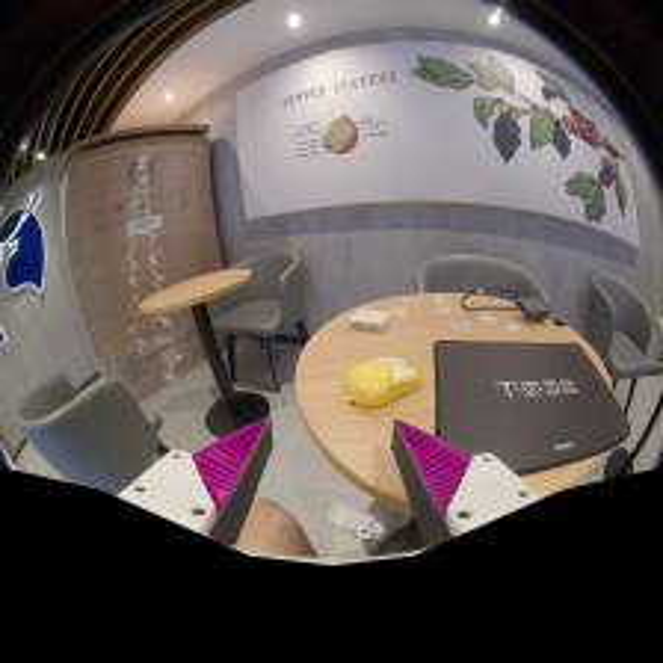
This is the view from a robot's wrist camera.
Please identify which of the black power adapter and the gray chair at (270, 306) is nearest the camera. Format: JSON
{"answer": "black power adapter"}

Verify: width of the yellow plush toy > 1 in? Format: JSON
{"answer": true}

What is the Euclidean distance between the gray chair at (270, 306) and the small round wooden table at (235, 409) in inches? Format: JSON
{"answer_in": 29.6}

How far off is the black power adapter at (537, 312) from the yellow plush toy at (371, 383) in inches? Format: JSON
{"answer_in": 15.4}

